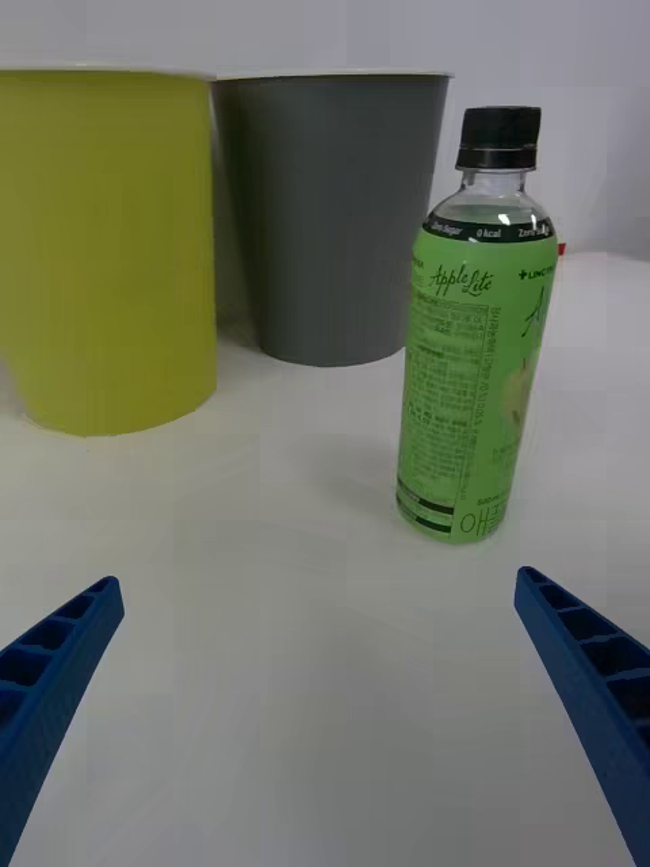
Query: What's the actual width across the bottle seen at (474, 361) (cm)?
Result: About 6.1 cm.
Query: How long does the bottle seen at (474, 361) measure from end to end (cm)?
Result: Best guess, 20.1 cm.
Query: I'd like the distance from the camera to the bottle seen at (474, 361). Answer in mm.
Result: It's 234 mm away.
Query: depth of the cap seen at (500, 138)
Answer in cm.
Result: 20.3 cm or so.
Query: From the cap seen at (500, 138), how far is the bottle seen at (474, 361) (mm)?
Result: Just about 87 mm.
